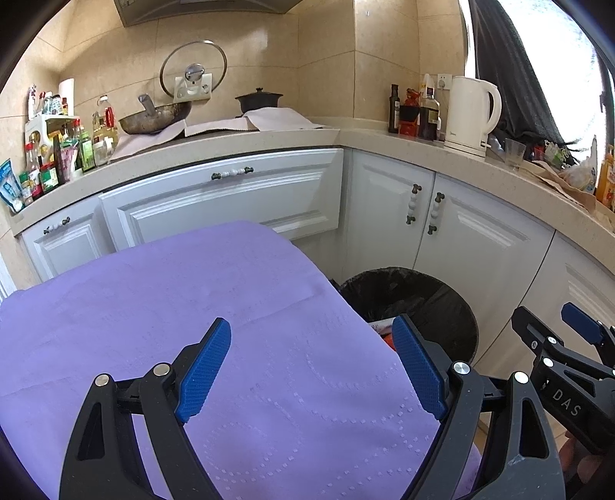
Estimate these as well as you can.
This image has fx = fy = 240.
(1) Out of the point at (203, 109) and the bin at pixel (423, 300), which one is the farther away?
Solution: the point at (203, 109)
(2) Out of the purple cloth at pixel (154, 300) and the point at (378, 130), which one is the farther away?
Solution: the point at (378, 130)
(3) Out of the point at (148, 340) and the point at (467, 258), which one is the farther away?
Solution: the point at (467, 258)
